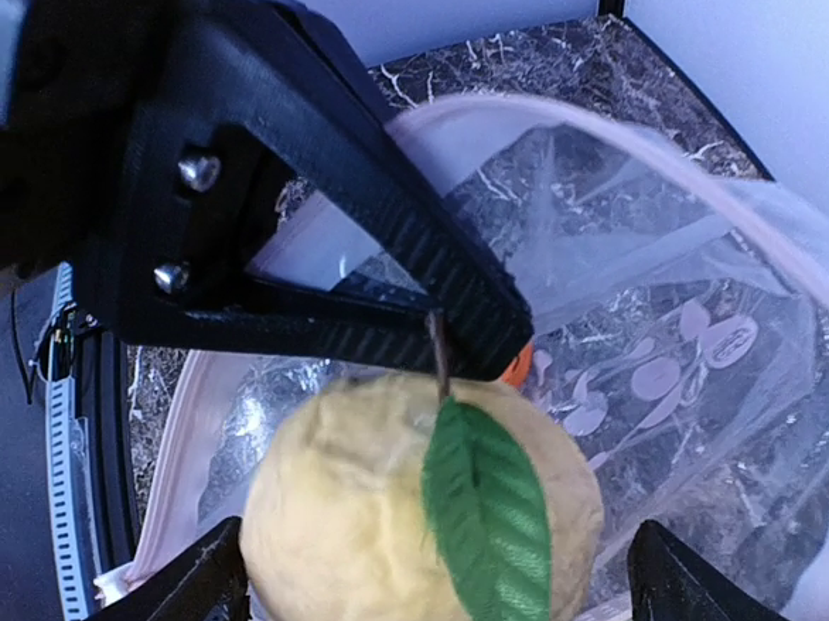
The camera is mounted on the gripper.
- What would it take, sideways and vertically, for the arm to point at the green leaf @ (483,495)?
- 0.6 centimeters to the right, 3.1 centimeters up
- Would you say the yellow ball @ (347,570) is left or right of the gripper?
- left
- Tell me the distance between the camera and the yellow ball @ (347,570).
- 6.7 centimeters
